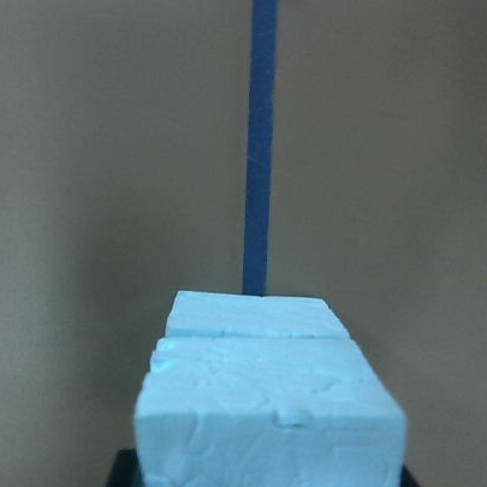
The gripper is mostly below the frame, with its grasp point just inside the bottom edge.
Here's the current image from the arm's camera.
- After going 82 mm forward, am I still short of the block near x=200, y=314?
= nope
- does the gripper need to shift left to line up with the block near x=200, y=314
= yep
